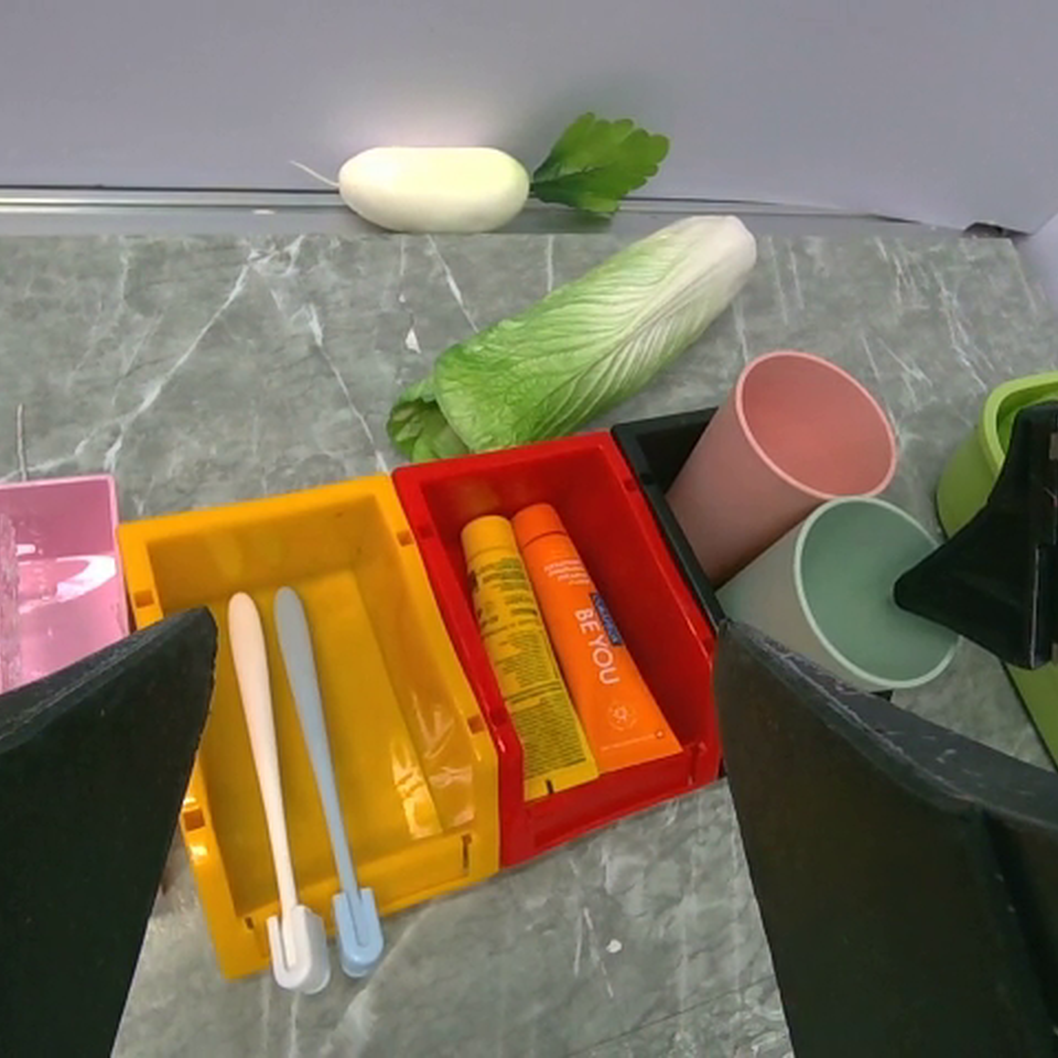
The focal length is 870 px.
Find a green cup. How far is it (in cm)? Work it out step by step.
Location: (858, 563)
Endpoints: (778, 542), (956, 643)
Apparent span = √((956 - 778)² + (643 - 542)²) = 205 px
Real span ≈ 9.1 cm
Distance = focal length × real span / apparent span = 870 × 9.1 / 205 = 38.6 cm
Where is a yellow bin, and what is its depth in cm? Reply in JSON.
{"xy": [413, 748], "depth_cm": 41.8}
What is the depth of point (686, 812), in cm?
44.6
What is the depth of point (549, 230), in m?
0.627
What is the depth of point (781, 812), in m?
0.112
